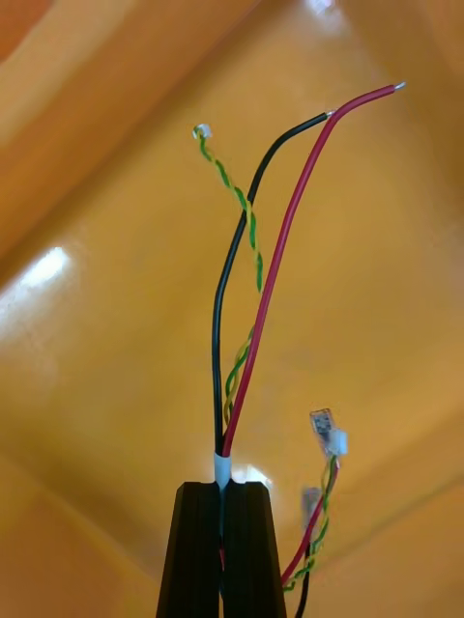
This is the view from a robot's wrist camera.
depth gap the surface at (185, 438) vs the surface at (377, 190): 3.6 centimetres
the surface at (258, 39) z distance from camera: 16.4 centimetres
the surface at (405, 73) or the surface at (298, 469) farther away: the surface at (298, 469)
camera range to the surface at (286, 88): 17.0 centimetres
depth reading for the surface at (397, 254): 19.4 centimetres
